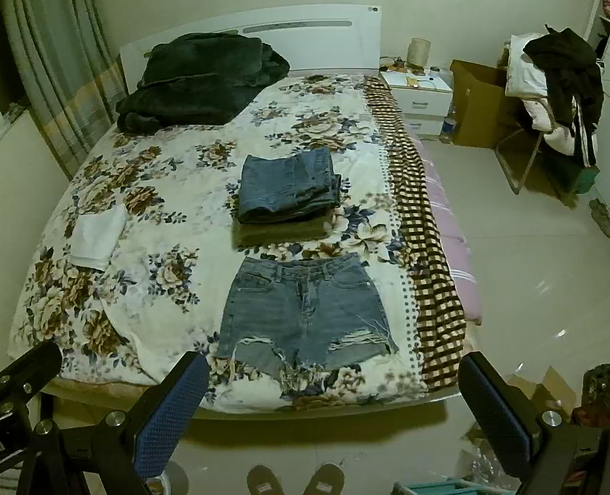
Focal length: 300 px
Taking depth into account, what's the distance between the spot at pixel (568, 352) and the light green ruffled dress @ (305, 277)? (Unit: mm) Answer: I can't tell, because I don't see any light green ruffled dress.
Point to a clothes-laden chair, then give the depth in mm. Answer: (554, 99), 1078 mm
